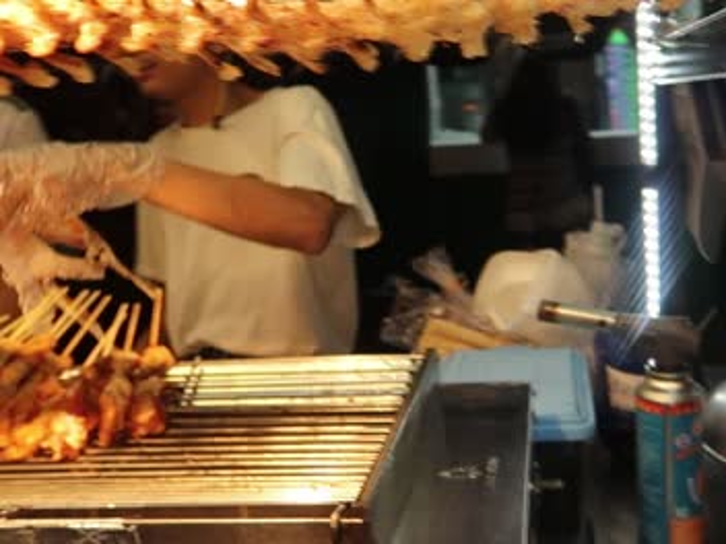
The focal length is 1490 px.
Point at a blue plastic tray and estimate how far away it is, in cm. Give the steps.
Pixel: (543, 380)
Edges: (456, 353), (595, 415)
Size in pixels = √((595 − 456)² + (415 − 353)²) = 152 px
Real size ≈ 19.1 cm
Distance = focal length × real size / size in pixels = 1490 × 19.1 / 152 = 187.2 cm
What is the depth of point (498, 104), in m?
3.01
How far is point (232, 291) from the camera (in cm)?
224.9
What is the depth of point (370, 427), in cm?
155.8
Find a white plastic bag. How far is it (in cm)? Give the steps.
Pixel: (526, 293)
Edges: (479, 277), (588, 334)
Size in pixels = √((588 − 479)² + (334 − 277)²) = 123 px
Real size ≈ 19.2 cm
Distance = focal length × real size / size in pixels = 1490 × 19.2 / 123 = 232.6 cm
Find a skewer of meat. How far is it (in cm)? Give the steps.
Pixel: (149, 388)
Edges: (139, 306), (147, 435)
Size in pixels = √((147 − 139)² + (435 − 306)²) = 129 px
Real size ≈ 14.1 cm
Distance = focal length × real size / size in pixels = 1490 × 14.1 / 129 = 162.9 cm
